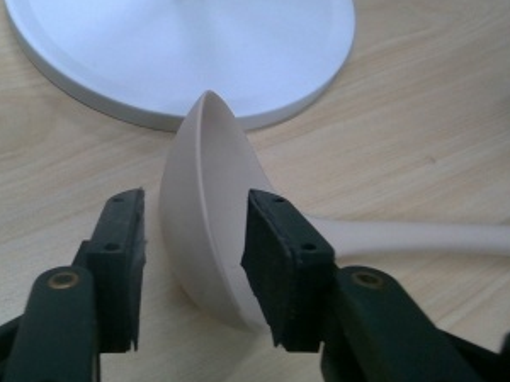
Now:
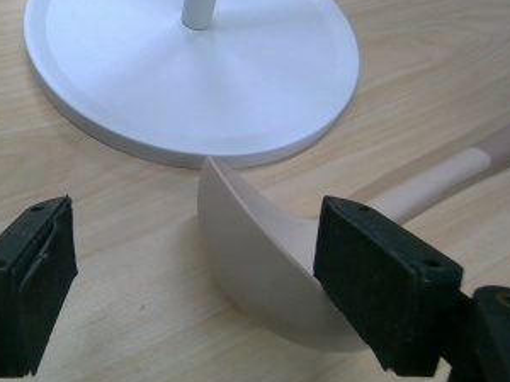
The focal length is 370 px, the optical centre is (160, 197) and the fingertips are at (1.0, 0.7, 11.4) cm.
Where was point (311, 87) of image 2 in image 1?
[303, 52]
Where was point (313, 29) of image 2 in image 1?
out of view
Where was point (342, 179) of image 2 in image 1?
[329, 146]
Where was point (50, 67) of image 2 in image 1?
[29, 23]
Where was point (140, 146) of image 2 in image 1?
[124, 109]
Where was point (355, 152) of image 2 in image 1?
[345, 120]
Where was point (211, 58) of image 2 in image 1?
[200, 21]
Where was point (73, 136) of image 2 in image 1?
[54, 97]
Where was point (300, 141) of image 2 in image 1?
[288, 107]
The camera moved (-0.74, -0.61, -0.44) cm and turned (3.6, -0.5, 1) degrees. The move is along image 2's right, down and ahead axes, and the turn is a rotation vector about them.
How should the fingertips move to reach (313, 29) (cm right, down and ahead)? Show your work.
In image 1: out of view, so can't triangulate
Depth by eye ≈ 24.0 cm
Right of the camera = (x - centre x) * depth / focal length = (313 - 160) * 24.0 / 370 = 9.9 cm
Down from the camera = (y - centre y) * depth / focal length = (29 - 197) * 24.0 / 370 = -10.9 cm
From the fingertips = (right, down, depth) - fingertips = (9.9, -10.9, 24.0) - (1.0, 0.7, 11.4) = (8.9, -11.6, 12.6) cm
Is that point where the fingertips would close? no
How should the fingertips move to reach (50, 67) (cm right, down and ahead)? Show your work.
In image 1: (29, 23)
Lens distortion: small
Without the rotation = (29, 23) rotated by (-3.6, 0.5, -1) degrees = (33, 53)
Shift in x = 33 - 50 = -17 px
Pixels from centre = 33 - 160 = -127 px
Depth = (focal length * move right - pixels from centre * move ahead) / shift = (370 * (-0.74) - (-127) * (-0.44)) / (-17) = (-273.8 - 55.88) / (-17) = -329.68 / (-17) = 19.4 cm
Right of the camera = (x - centre x) * depth / focal length = (50 - 160) * 19.4 / 370 = -5.8 cm
Down from the camera = (y - centre y) * depth / focal length = (67 - 197) * 19.4 / 370 = -6.8 cm
From the fingertips = (right, down, depth) - fingertips = (-5.8, -6.8, 19.4) - (1.0, 0.7, 11.4) = (-6.8, -7.5, 8.0) cm
Is that point where the fingertips would close? no
